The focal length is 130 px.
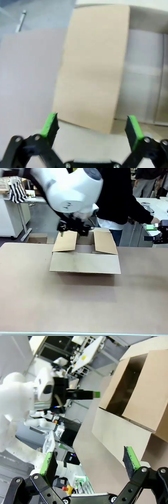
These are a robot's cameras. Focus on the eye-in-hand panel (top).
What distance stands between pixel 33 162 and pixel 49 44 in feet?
1.370

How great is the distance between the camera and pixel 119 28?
0.191 metres

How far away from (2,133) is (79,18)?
1.671 ft

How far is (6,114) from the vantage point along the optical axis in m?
0.417

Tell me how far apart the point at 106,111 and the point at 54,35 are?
11.59 inches

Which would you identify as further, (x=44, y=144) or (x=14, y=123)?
(x=14, y=123)

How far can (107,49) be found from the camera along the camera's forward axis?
0.646 ft

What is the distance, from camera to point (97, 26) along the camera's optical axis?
207 millimetres

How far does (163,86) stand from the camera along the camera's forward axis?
26.6 cm

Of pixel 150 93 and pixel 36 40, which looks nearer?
pixel 150 93

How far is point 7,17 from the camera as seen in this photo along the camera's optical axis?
1.610 metres

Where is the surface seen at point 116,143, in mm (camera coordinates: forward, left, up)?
(203, -57, -105)

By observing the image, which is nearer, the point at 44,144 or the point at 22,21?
the point at 44,144

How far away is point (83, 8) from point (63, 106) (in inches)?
7.67

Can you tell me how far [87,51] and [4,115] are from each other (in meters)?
0.422

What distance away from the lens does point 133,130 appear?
106mm

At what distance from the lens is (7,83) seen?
1.372 ft

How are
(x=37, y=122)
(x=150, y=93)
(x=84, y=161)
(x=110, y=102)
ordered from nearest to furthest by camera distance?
(x=84, y=161) < (x=110, y=102) < (x=150, y=93) < (x=37, y=122)

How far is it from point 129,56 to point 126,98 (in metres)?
0.104

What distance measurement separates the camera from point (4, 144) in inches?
16.59

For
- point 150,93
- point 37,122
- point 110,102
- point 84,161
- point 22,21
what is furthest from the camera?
point 22,21

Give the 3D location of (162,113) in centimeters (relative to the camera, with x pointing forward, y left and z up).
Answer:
(26.2, -19.1, -7.2)

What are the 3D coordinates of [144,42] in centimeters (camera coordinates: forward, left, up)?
(29.0, -15.5, 10.8)
